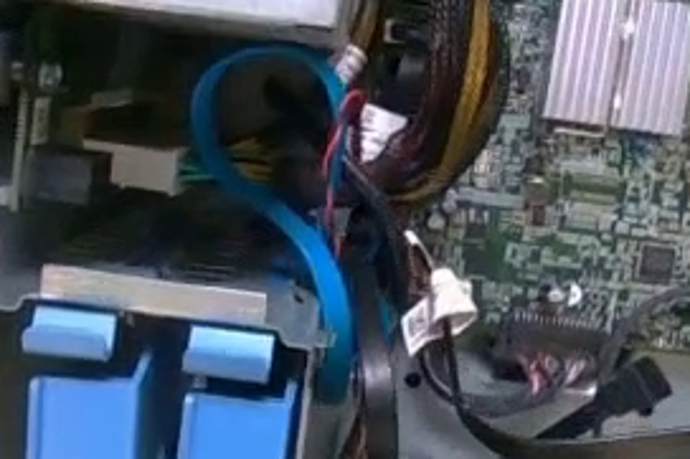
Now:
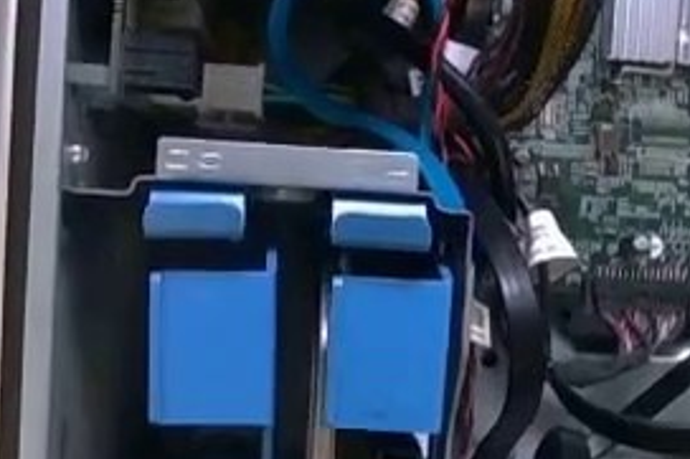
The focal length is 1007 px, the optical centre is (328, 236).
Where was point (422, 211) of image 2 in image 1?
[268, 342]
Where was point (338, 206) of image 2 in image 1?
[196, 333]
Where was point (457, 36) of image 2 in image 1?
[386, 102]
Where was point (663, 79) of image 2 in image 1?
[596, 139]
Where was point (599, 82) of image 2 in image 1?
[535, 137]
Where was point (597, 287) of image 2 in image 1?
[512, 330]
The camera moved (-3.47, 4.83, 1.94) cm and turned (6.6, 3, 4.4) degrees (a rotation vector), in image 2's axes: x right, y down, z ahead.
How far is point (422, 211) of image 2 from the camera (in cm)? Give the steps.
Match in image 1: (268, 342)
Lens distortion: small
Corrected for the turn = (268, 342) rotated by (-6.6, -3, -4.4) degrees = (226, 468)
Shift in y = 468 - 211 = 257 px
Pixels from centre = 468 - 236 = 232 px
Depth = (focal length * move down - pixels from centre * move ahead) / shift = (1007 * 4.83 - 232 * 1.94) / 257 = (4863.81 - 450.08) / 257 = 4413.73 / 257 = 17.2 cm
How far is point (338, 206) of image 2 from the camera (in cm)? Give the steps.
Match in image 1: (196, 333)
Lens distortion: small
Corrected for the turn = (196, 333) rotated by (-6.6, -3, -4.4) degrees = (152, 465)
Shift in y = 465 - 206 = 259 px
Pixels from centre = 465 - 236 = 229 px
Depth = (focal length * move down - pixels from centre * move ahead) / shift = (1007 * 4.83 - 229 * 1.94) / 259 = (4863.81 - 444.26) / 259 = 4419.55 / 259 = 17.1 cm
